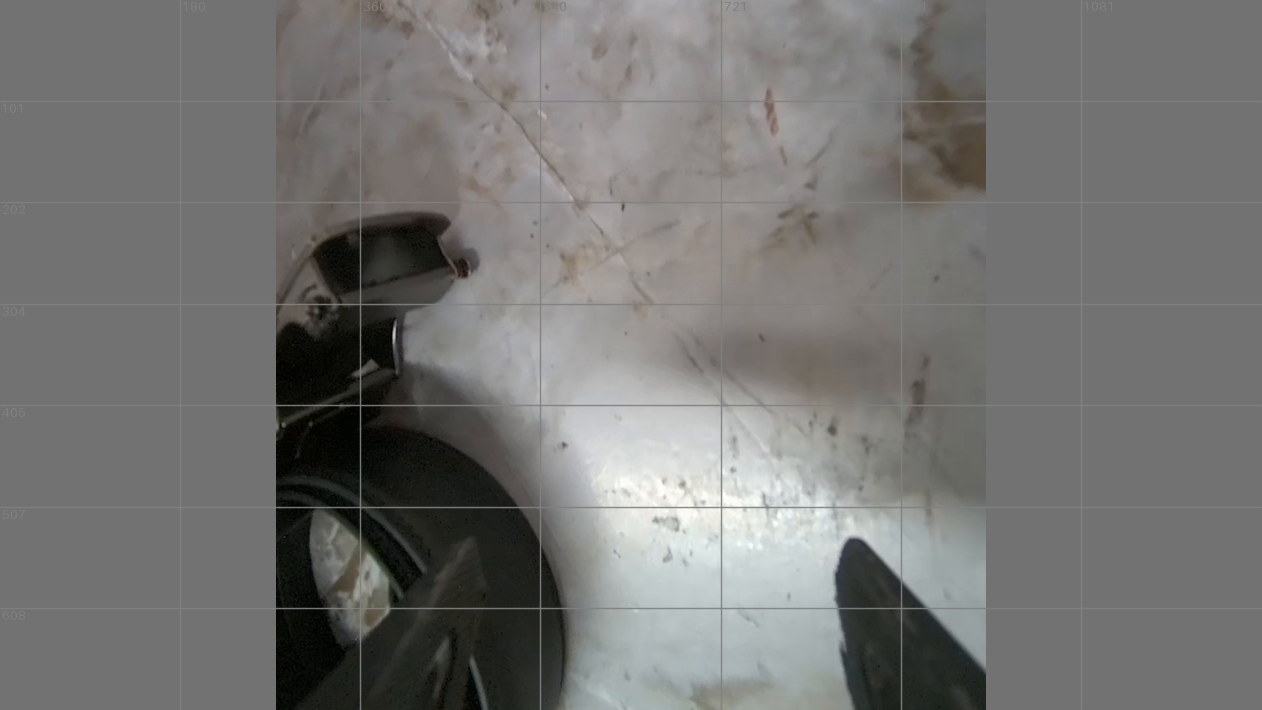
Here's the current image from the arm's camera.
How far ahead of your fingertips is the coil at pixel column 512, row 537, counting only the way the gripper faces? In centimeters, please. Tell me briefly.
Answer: Something like 3.9 centimetres.
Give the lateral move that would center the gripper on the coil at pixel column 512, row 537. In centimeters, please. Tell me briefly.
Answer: It comes to 4.5 centimetres to the left.
